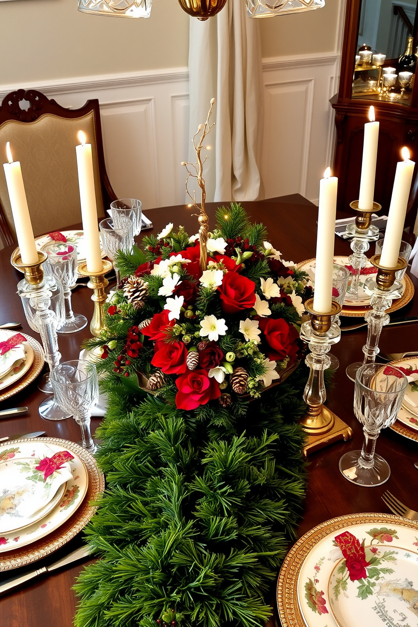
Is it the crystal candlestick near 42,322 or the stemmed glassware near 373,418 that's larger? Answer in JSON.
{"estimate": "crystal candlestick"}
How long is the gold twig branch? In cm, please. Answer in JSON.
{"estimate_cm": 28}
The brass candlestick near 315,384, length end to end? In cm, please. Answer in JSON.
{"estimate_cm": 26}
